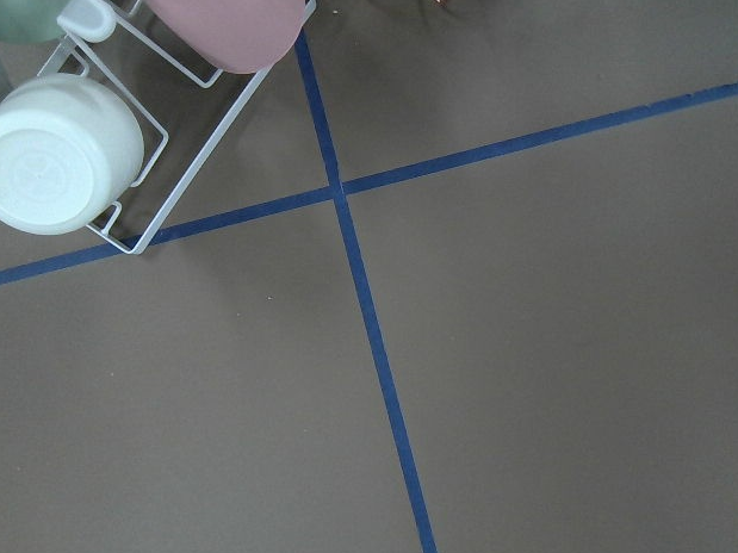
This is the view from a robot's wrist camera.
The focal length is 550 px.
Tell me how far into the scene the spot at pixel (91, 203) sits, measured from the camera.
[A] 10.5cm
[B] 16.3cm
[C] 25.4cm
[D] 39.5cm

C

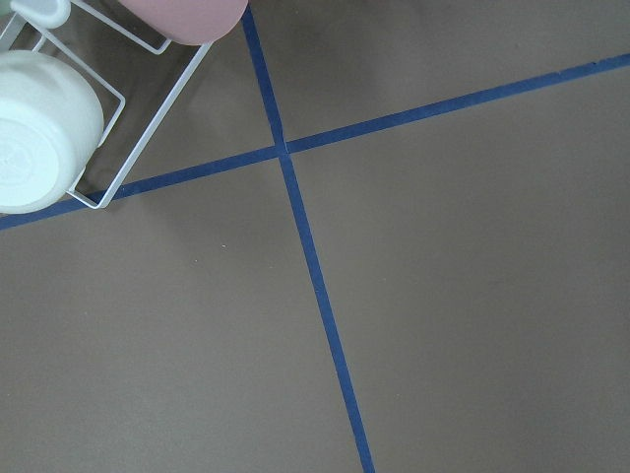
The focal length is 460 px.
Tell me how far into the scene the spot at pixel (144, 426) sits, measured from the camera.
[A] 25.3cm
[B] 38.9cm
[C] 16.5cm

B

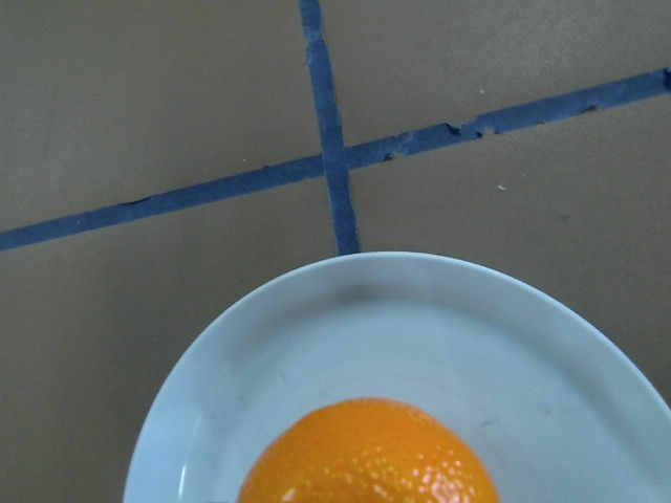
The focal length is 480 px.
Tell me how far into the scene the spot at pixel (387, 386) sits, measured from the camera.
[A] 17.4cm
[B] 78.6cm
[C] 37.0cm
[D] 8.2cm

A

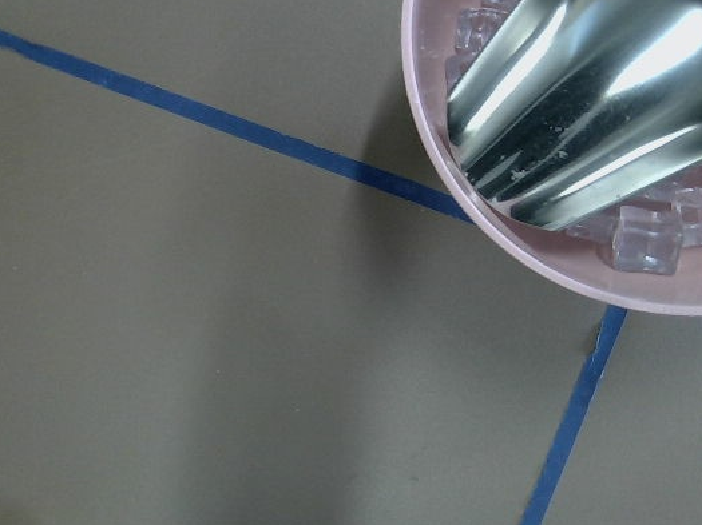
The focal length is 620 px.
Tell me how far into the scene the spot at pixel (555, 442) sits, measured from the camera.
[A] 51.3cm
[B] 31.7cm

B

